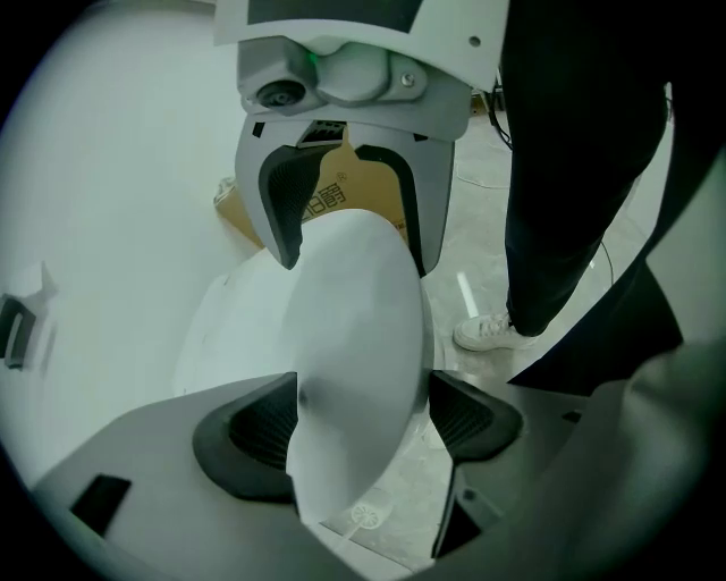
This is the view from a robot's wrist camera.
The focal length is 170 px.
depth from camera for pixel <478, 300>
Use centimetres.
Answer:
Depth: 60.4 centimetres.
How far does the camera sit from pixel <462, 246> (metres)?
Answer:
Somewhere near 0.755 metres.
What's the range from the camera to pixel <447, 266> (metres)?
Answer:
0.730 metres from the camera.
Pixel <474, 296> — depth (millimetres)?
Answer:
615 millimetres or so.
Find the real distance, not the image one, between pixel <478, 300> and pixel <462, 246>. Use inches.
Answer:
It comes to 11.5 inches.
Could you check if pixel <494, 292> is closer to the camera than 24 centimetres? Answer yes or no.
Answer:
no
